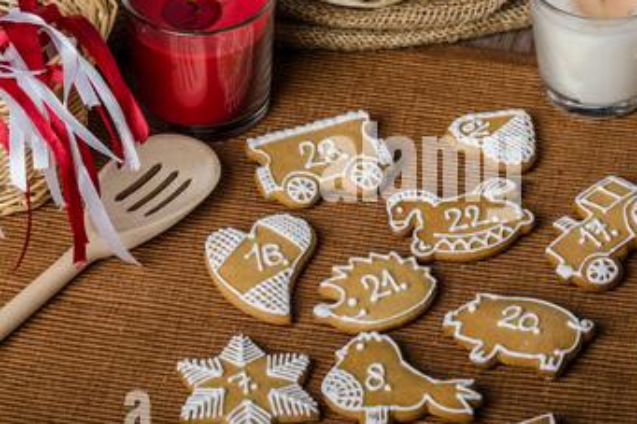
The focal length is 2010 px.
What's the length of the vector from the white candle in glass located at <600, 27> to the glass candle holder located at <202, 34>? 189 mm.
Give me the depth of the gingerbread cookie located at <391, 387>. 872 mm.
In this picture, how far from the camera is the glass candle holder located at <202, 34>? 937 mm.
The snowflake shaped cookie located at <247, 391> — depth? 872 mm.
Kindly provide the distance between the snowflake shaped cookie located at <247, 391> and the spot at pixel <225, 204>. 119 mm.
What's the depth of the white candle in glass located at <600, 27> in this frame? 956 mm.
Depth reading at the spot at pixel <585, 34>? 962 mm.
